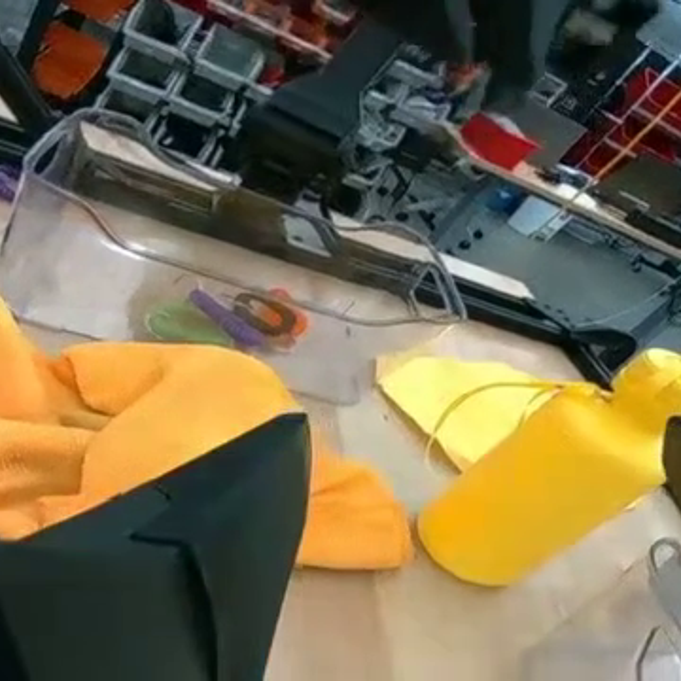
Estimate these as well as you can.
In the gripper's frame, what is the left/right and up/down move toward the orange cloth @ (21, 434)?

left by 18.7 centimetres, down by 8.1 centimetres

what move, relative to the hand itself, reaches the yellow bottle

right by 6.6 centimetres, down by 12.2 centimetres, forward by 19.0 centimetres

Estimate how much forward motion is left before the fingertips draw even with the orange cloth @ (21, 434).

14.9 centimetres

